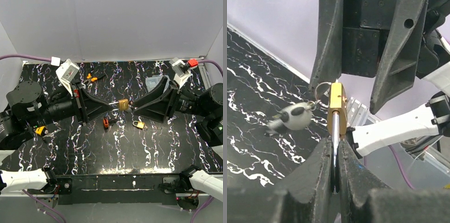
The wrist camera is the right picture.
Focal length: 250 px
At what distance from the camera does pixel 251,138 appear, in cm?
Around 64.9 cm.

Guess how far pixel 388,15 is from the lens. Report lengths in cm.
23.3 cm, roughly.

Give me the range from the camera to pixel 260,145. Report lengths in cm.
The camera is 64.9 cm from pixel 260,145.

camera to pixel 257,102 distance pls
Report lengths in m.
Pixel 257,102 sits about 0.719 m away.

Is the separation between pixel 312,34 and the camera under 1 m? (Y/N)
Y

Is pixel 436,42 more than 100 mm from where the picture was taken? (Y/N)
Y

